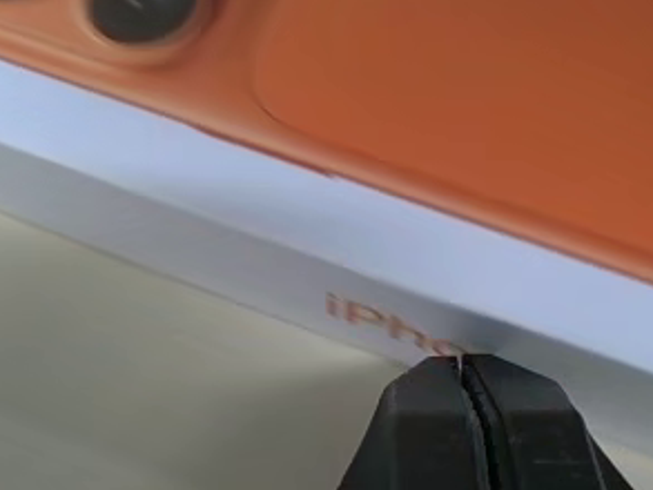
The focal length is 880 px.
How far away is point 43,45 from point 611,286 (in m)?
0.064

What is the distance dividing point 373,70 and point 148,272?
0.040 metres

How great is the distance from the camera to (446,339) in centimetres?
9.2

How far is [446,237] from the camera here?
0.086 m

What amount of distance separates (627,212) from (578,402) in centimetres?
2.1

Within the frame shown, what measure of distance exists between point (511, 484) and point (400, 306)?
2.7 centimetres

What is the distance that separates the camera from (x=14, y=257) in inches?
4.49

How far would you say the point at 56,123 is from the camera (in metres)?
0.093

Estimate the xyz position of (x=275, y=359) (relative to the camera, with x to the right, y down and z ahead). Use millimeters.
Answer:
(-6, 14, 109)

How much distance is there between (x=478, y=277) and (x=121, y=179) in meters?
0.037

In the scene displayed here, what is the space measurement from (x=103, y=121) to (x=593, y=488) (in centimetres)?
6.0

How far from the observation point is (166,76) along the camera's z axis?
9.3cm

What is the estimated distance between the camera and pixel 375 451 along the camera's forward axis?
0.072 m

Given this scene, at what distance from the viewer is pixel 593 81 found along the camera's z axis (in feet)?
0.299

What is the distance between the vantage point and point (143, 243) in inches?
3.99

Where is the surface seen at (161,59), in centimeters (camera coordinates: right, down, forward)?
(-1.7, -1.9, 9.4)

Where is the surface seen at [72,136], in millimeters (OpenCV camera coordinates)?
(-26, -11, 92)

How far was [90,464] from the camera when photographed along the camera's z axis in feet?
0.336
